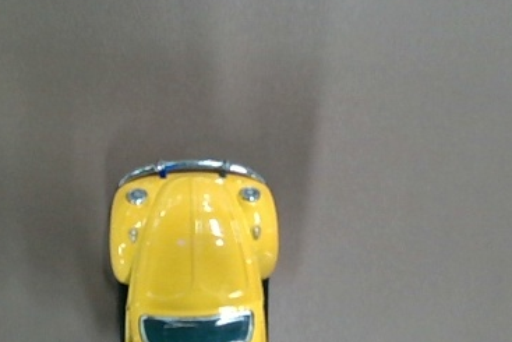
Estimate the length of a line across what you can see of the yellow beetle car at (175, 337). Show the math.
Real size ≈ 3.9 cm
Endpoints: (124, 337), (267, 337)
Size in the image = 267 - 124 = 143 px
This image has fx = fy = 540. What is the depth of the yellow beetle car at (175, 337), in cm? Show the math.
Distance = focal length × real size / size in the image = 540 × 3.9 / 143 = 14.7 cm
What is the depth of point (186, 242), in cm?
14.5
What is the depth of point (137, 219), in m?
0.151
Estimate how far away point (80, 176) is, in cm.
16.2
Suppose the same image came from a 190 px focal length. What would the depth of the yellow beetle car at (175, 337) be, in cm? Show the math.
Distance = focal length × real size / size in the image = 190 × 3.9 / 143 = 5.2 cm
